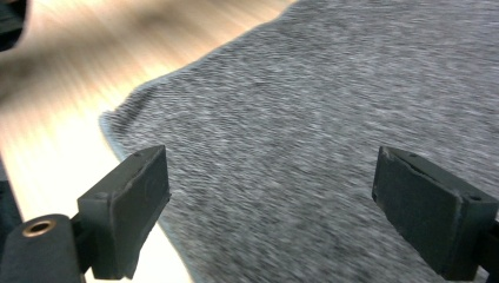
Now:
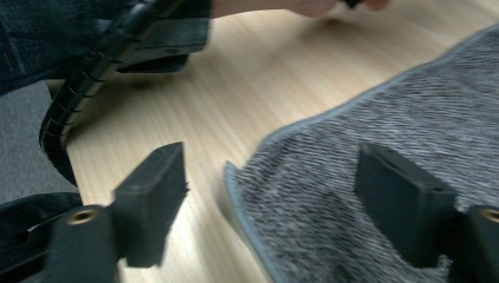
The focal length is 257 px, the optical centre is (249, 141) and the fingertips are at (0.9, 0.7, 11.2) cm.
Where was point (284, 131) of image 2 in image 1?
[149, 84]
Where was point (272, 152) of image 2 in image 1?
[135, 98]
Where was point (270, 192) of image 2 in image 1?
[135, 126]
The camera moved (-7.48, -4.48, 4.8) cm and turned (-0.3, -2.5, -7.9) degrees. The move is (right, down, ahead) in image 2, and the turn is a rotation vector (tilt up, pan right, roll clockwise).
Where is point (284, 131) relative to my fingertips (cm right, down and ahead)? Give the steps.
In image 1: (149, 84)
Lens distortion: small
With the camera's turn undone = (149, 84) rotated by (0.3, 2.5, 7.9) degrees = (170, 71)
Shift in x = 170 - 284 = -114 px
Pixels from centre = 170 - 249 = -79 px
Depth = (focal length * move right - pixels from centre * move ahead) / shift = (257 * (-7.48) - (-79) * 4.8) / (-114) = (-1922.36 - (-379.2)) / (-114) = -1543.16 / (-114) = 13.5 cm
Right of the camera = (x - centre x) * depth / focal length = (284 - 249) * 13.5 / 257 = 1.8 cm
Down from the camera = (y - centre y) * depth / focal length = (131 - 141) * 13.5 / 257 = -0.5 cm
From the fingertips = (right, down, depth) - fingertips = (1.8, -0.5, 13.5) - (0.9, 0.7, 11.2) = (0.9, -1.2, 2.3) cm
Would the fingertips close on that exact spot? no
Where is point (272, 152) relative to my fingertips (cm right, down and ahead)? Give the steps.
In image 1: (135, 98)
Lens distortion: small
With the camera's turn undone = (135, 98) rotated by (0.3, 2.5, 7.9) degrees = (155, 83)
Shift in x = 155 - 272 = -117 px
Pixels from centre = 155 - 249 = -94 px
Depth = (focal length * move right - pixels from centre * move ahead) / shift = (257 * (-7.48) - (-94) * 4.8) / (-117) = (-1922.36 - (-451.2)) / (-117) = -1471.16 / (-117) = 12.6 cm
Right of the camera = (x - centre x) * depth / focal length = (272 - 249) * 12.6 / 257 = 1.1 cm
Down from the camera = (y - centre y) * depth / focal length = (152 - 141) * 12.6 / 257 = 0.5 cm
From the fingertips = (right, down, depth) - fingertips = (1.1, 0.5, 12.6) - (0.9, 0.7, 11.2) = (0.2, -0.2, 1.4) cm
Would the fingertips close on that exact spot? maybe
